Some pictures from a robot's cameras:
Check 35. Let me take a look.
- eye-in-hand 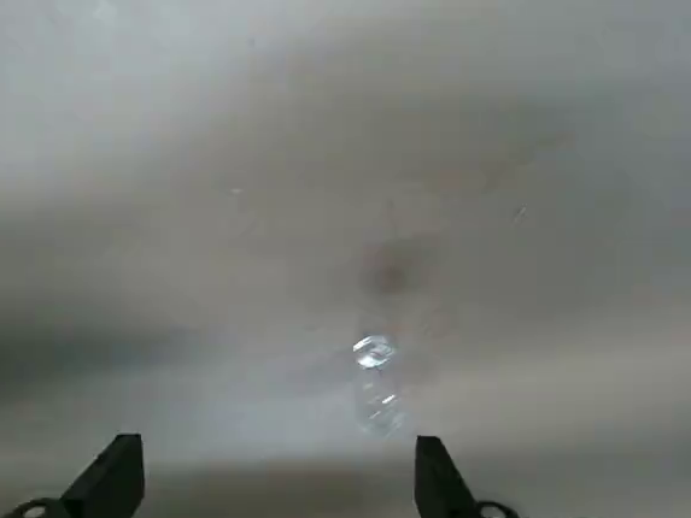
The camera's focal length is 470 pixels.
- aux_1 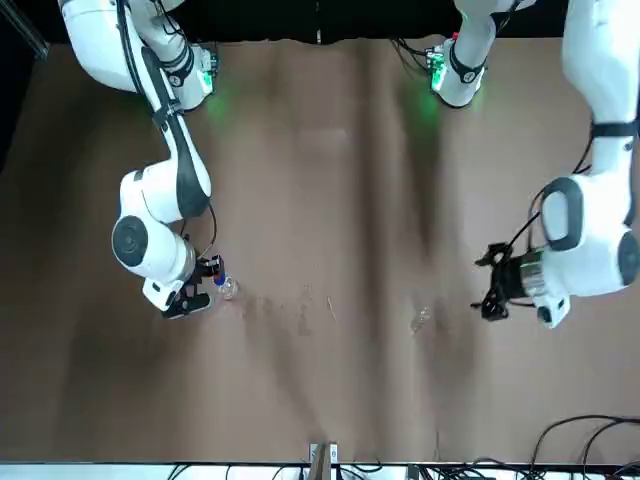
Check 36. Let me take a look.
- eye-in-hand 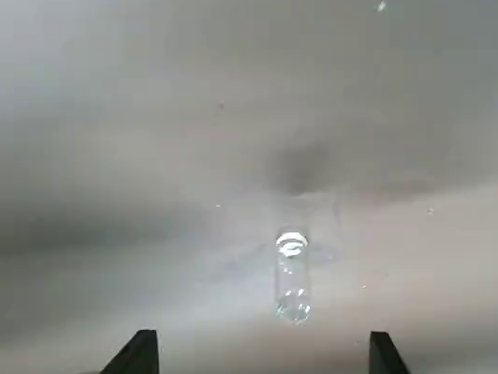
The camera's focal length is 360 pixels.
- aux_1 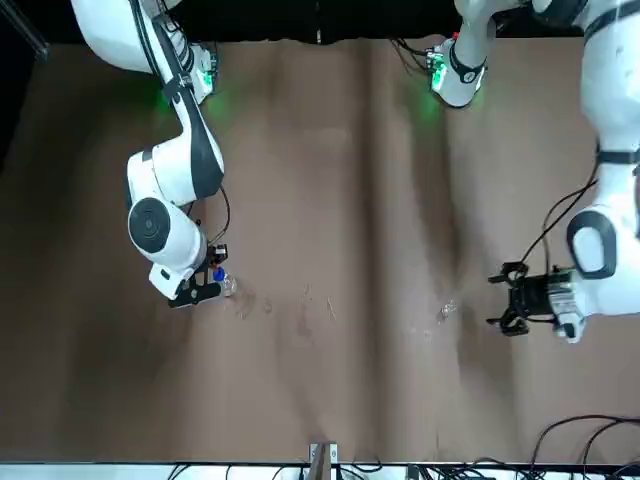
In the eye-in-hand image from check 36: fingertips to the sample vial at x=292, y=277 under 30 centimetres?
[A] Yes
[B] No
A

